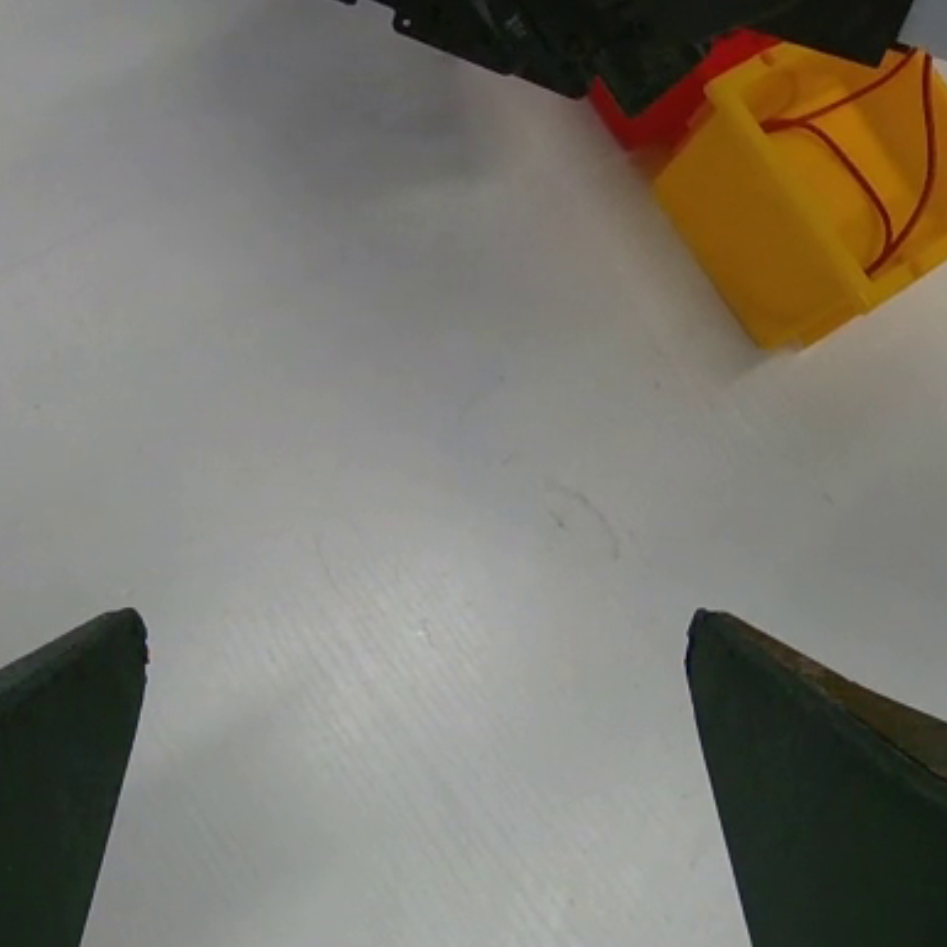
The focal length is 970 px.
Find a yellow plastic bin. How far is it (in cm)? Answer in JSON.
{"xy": [771, 210], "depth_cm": 41.1}
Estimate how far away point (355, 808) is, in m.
0.378
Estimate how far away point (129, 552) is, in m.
0.376
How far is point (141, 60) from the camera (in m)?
0.420
